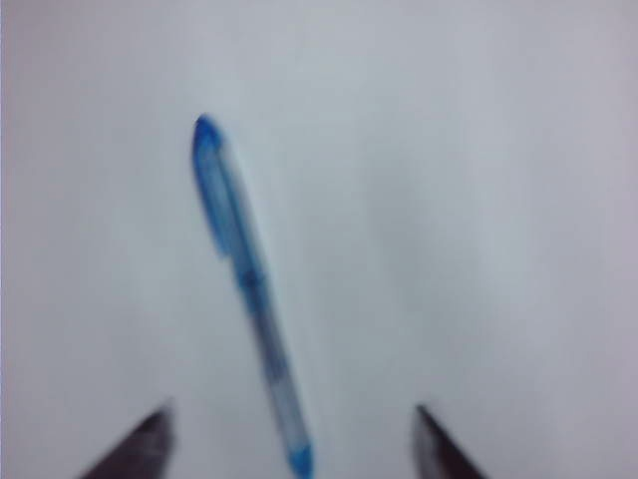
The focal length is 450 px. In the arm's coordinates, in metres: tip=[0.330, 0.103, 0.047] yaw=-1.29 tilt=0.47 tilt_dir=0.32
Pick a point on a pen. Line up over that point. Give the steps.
Pen: at (247, 283)
Going straight down, the gripper lands at: (310, 308)
Gap right in the image: about -0.026 m
Gap up in the image: about 0.011 m
Image right, in the arm's axes = (cos(yaw), sin(yaw)) = (cos(-1.29), sin(-1.29)) = (0.277, -0.961)
Image up, in the arm's axes = (-sin(yaw), cos(yaw)) = (0.961, 0.277)
Move = gap right * image right + gap up * image up = -0.026 * (0.277, -0.961) + 0.011 * (0.961, 0.277) = (0.003, 0.028) m
Target = tip + move = (0.330, 0.103) + (0.003, 0.028) = (0.333, 0.131) m
Length of the move = sqrt(0.003^2 + 0.028^2) = 0.028 m
Lined up to begin with (within 0.02 m)? 0.028 >= 0.02, so no
